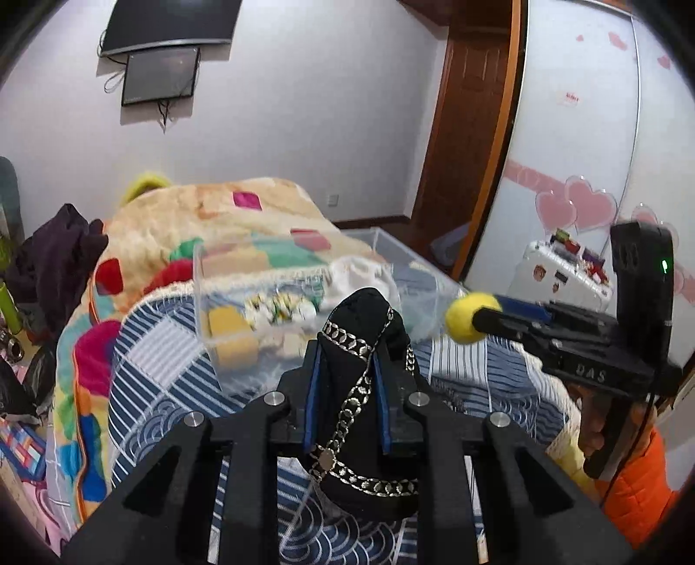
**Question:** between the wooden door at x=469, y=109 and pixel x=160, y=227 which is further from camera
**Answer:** the wooden door at x=469, y=109

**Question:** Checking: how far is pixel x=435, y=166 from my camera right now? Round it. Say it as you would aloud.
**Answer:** two hundred six centimetres

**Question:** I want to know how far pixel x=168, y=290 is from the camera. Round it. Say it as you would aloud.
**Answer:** thirty centimetres

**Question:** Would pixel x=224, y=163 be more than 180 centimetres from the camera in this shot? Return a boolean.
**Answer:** false

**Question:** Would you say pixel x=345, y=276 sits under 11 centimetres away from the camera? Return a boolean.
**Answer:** false

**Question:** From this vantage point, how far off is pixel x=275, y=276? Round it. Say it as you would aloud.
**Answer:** thirty-seven centimetres

